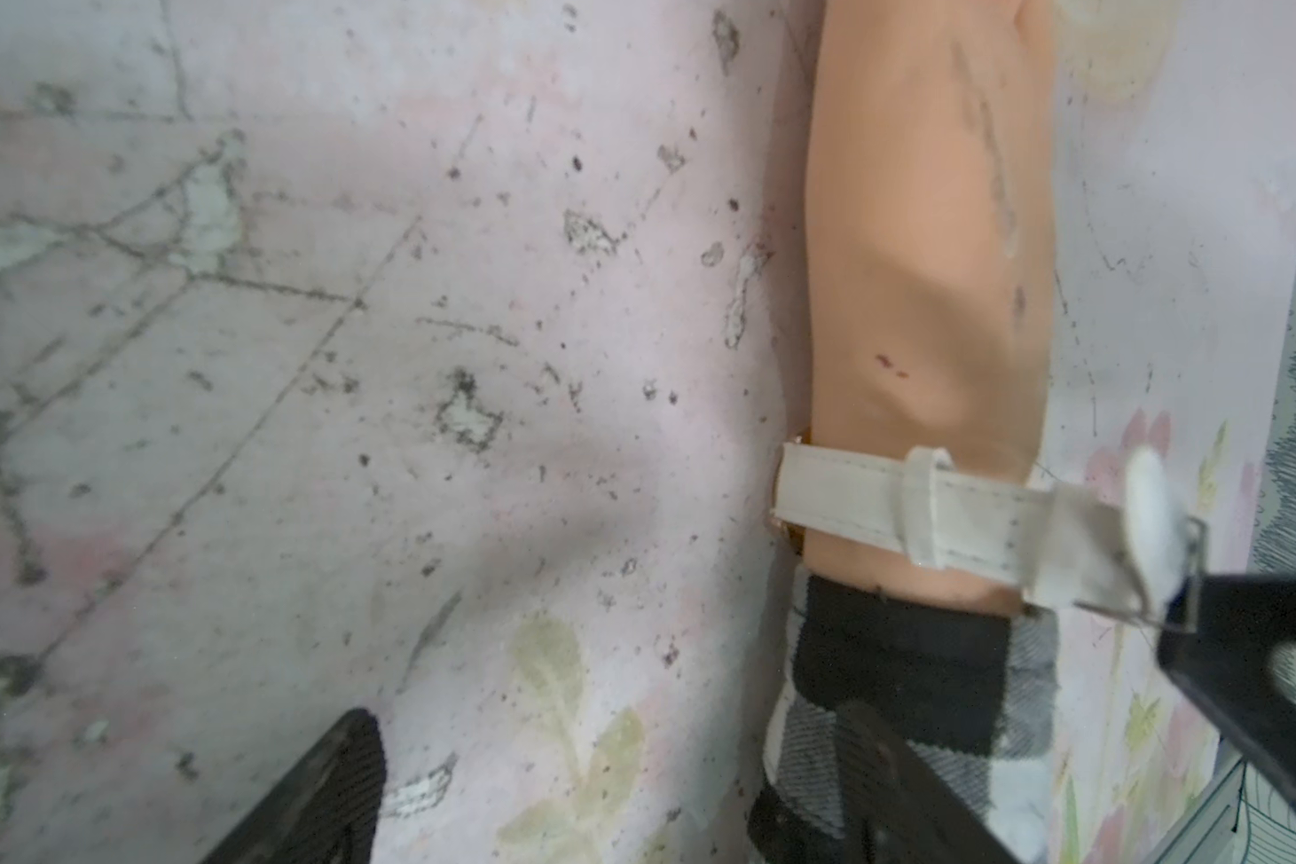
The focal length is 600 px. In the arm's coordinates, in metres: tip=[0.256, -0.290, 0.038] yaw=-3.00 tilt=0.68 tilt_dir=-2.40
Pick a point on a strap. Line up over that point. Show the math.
Strap: at (1019, 545)
Going straight down, the gripper lands at: (543, 675)
Gap right in the image ~ 0.067 m
Gap up in the image ~ 0.026 m
Image right, in the arm's axes = (cos(yaw), sin(yaw)) = (cos(-3.00), sin(-3.00)) = (-0.990, -0.141)
Image up, in the arm's axes = (-sin(yaw), cos(yaw)) = (0.141, -0.990)
Move = gap right * image right + gap up * image up = 0.067 * (-0.990, -0.141) + 0.026 * (0.141, -0.990) = (-0.063, -0.035) m
Goal = tip + move = (0.256, -0.290) + (-0.063, -0.035) = (0.193, -0.325) m
Distance to move = sqrt((-0.063)**2 + (-0.035)**2) = 0.072 m
Already lined up (within 0.02 m)? 0.072 >= 0.02, so no
